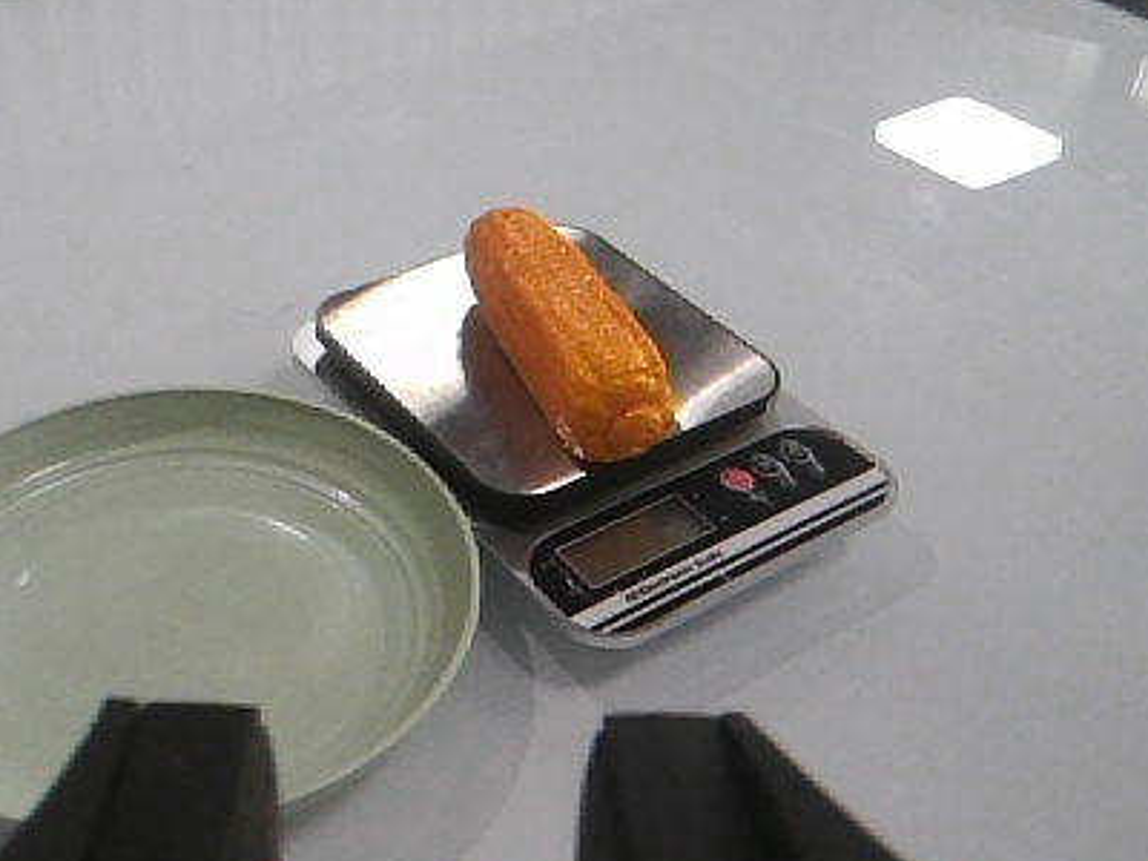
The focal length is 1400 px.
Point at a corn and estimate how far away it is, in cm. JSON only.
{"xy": [589, 363], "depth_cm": 46.1}
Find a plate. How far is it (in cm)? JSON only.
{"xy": [187, 543], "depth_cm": 48.9}
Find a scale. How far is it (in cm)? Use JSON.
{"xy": [627, 549], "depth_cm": 46.8}
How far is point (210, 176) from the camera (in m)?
0.71
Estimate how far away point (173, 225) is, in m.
0.67
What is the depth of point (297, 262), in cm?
64.7
